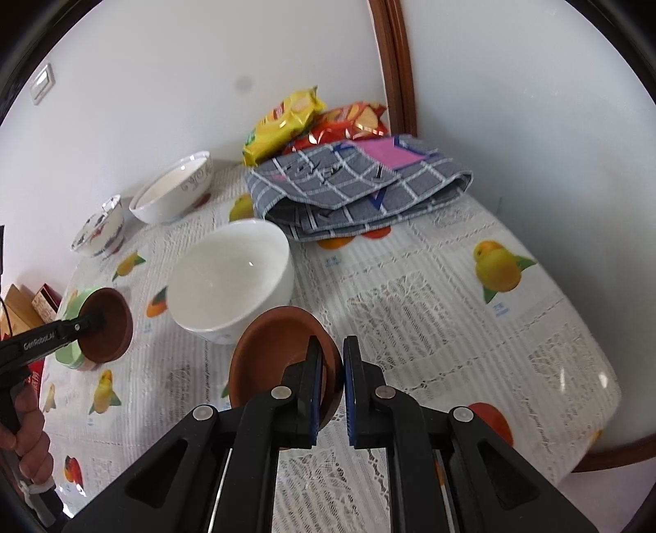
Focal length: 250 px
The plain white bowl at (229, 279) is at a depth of 244mm.
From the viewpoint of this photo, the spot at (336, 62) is 408mm away.
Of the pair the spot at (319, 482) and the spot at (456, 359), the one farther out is the spot at (456, 359).
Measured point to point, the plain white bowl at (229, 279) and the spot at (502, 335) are 262mm apart.
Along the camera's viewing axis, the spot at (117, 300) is 163mm out.
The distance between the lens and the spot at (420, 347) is 186mm.
